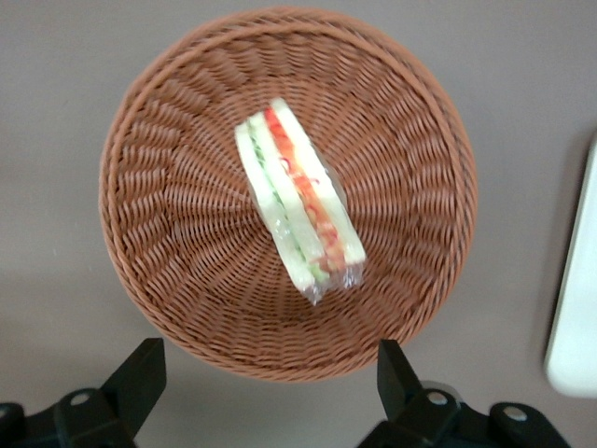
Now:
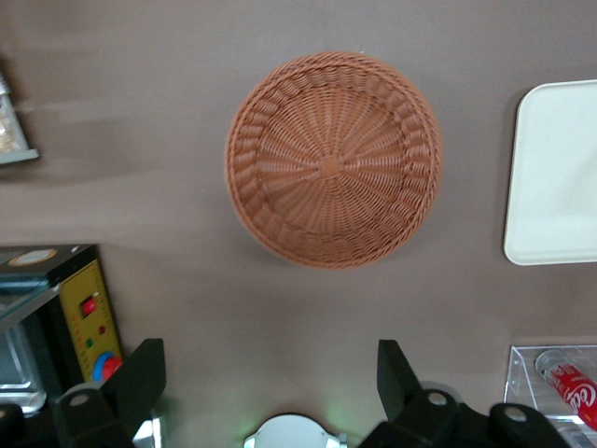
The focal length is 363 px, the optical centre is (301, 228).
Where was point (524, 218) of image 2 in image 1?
[582, 320]
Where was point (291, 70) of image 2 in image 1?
[229, 32]
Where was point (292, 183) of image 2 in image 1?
[223, 228]
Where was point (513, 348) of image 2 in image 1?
out of view
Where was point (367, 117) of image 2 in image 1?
[356, 135]
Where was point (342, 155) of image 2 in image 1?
hidden
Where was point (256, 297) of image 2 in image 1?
hidden
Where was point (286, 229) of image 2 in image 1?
[207, 301]
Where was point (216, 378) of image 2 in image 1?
out of view
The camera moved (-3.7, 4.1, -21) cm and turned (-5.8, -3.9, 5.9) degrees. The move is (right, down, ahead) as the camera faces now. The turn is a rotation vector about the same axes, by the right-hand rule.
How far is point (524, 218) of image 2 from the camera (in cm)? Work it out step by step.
In image 1: (582, 320)
Lens distortion: small
Corrected for the turn = (582, 320) rotated by (5.8, 3.9, -5.9) degrees = (625, 254)
Parallax in x = 625 - 524 = 101 px
Pixels from centre = 625 - 301 = 324 px
Depth = (focal length · move right - pixels from centre · move ahead) / parallax = (363 · (-3.7) - 324 · (-21)) / 101 = (-1343.1 - (-6804)) / 101 = 5460.9 / 101 = 54.1 cm
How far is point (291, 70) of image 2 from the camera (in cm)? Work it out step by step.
In image 1: (229, 32)
Lens distortion: small
Corrected for the turn = (229, 32) rotated by (5.8, 3.9, -5.9) degrees = (228, -7)
Parallax in y = -7 - 70 = -77 px
Pixels from centre = -7 - 228 = -235 px
Depth = (focal length · move down - pixels from centre · move ahead) / parallax = (363 · 4.1 - (-235) · (-21)) / (-77) = (1488.3 - 4935) / (-77) = -3446.7 / (-77) = 44.8 cm
